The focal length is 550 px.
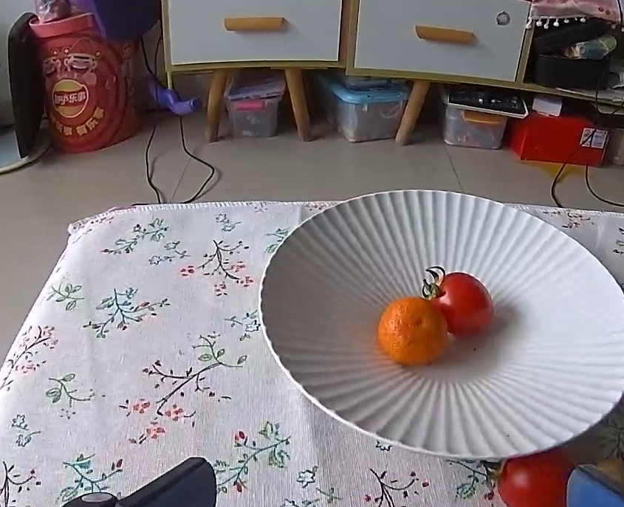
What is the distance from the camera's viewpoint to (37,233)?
102.3cm

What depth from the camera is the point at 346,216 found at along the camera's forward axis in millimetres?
357

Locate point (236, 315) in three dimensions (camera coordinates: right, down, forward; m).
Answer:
(-0.048, 0.038, 0.343)

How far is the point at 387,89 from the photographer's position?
1.237 m

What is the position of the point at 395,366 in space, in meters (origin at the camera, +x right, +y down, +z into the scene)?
(0.045, 0.061, 0.292)

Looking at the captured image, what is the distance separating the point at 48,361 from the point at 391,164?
0.988 metres

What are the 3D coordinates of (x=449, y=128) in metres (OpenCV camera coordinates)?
(0.318, -0.307, 1.269)

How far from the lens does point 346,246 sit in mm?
346

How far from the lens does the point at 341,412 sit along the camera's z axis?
0.759 ft

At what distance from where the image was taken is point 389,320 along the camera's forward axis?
0.288 metres

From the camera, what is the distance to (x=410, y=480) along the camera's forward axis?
0.248 metres

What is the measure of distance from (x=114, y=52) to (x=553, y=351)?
121.7 centimetres

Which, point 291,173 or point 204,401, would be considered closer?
point 204,401

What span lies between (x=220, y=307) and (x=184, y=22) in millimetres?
924

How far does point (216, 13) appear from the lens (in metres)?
1.067

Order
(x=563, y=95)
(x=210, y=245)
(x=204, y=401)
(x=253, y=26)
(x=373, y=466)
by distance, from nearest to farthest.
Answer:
(x=373, y=466) → (x=204, y=401) → (x=210, y=245) → (x=253, y=26) → (x=563, y=95)

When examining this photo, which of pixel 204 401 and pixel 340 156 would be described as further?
pixel 340 156

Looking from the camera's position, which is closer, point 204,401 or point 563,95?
point 204,401

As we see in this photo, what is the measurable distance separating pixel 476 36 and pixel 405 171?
0.340m

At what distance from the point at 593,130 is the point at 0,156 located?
1.486 m

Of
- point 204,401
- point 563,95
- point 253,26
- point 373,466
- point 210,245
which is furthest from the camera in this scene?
point 563,95

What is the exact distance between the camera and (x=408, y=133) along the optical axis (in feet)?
4.144

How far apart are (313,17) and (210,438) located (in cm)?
99.9
